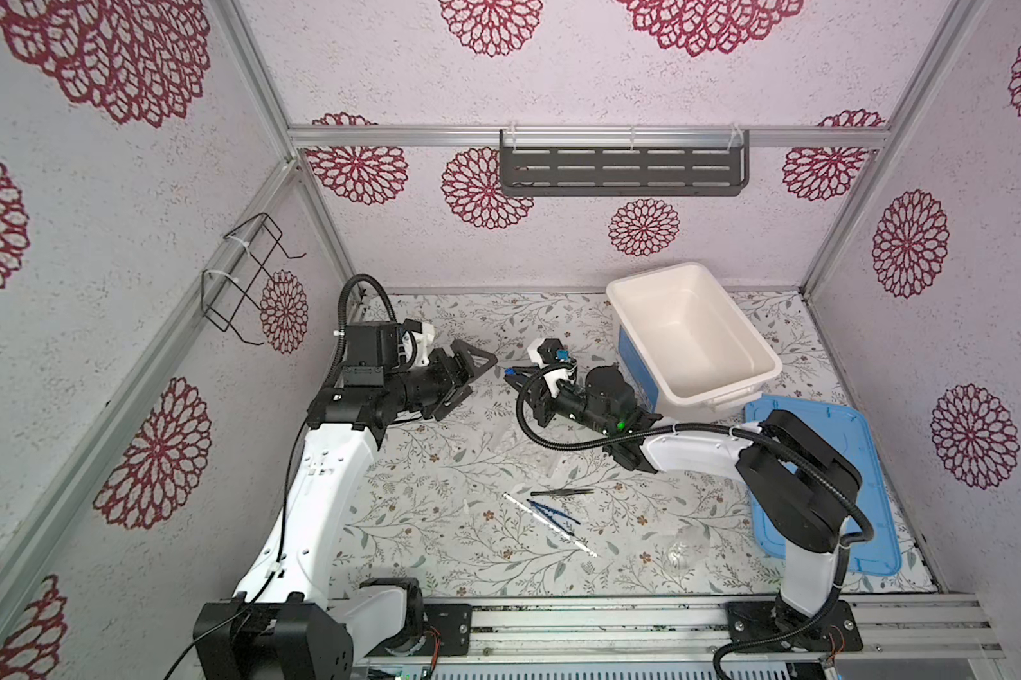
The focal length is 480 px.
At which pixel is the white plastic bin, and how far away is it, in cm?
(693, 353), 111.7 cm
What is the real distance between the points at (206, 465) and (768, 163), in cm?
118.8
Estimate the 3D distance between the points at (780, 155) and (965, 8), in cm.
33.8
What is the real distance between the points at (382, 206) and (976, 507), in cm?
126.8
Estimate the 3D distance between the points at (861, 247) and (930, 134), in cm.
26.6
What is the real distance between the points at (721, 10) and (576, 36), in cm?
24.4
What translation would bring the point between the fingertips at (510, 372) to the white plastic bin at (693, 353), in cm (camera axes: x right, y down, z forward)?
39.5, -2.1, 29.5
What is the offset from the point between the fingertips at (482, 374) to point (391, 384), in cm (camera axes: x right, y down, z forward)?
-9.5, 0.2, -14.7
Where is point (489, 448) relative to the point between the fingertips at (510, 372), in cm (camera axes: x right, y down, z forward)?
-5.6, 16.4, 13.7
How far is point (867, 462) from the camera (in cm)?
93.7
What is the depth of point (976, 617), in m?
0.776
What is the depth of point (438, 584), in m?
0.804
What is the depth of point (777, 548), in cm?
83.1
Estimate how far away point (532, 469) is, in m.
0.935
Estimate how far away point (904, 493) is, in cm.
94.6
